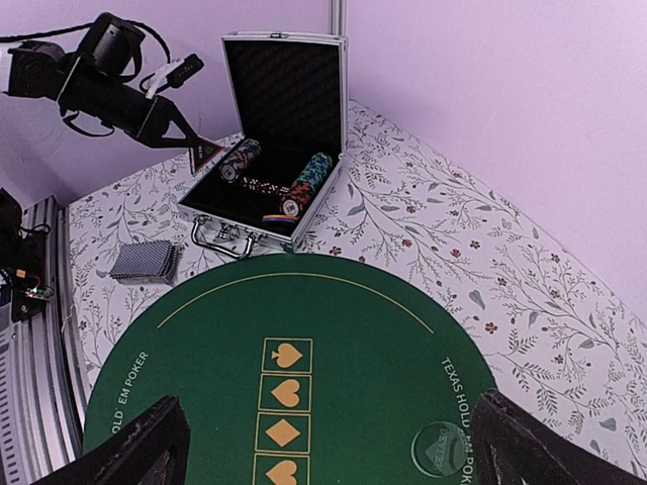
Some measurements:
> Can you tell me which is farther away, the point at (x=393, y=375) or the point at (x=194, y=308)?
The point at (x=194, y=308)
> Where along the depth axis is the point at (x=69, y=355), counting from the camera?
About 356 mm
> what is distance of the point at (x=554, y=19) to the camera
About 334 mm
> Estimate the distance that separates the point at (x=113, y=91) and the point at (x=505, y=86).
About 564 mm
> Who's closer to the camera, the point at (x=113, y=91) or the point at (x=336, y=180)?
The point at (x=113, y=91)
